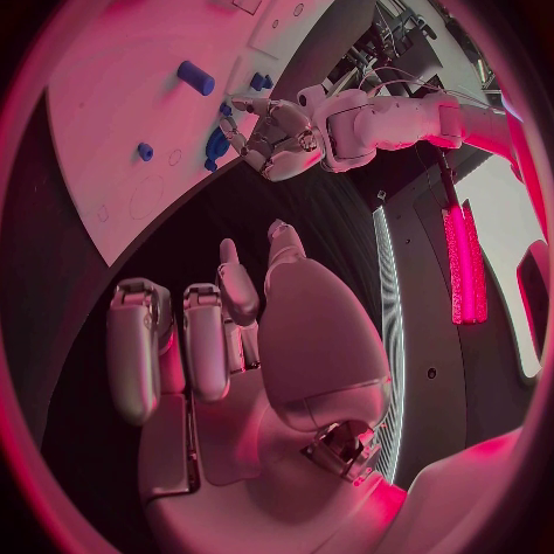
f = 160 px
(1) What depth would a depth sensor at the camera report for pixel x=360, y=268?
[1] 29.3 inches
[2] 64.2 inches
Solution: 2
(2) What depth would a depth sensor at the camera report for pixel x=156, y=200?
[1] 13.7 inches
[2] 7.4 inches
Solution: 2
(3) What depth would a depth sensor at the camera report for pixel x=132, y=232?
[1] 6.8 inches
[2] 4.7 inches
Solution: 1
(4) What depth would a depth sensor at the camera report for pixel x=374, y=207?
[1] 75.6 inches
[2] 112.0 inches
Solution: 2
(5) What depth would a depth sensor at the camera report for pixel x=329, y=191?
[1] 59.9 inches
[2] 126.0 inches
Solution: 1
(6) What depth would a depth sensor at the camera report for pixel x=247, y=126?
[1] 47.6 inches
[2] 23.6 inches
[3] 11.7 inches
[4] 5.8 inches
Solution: 3
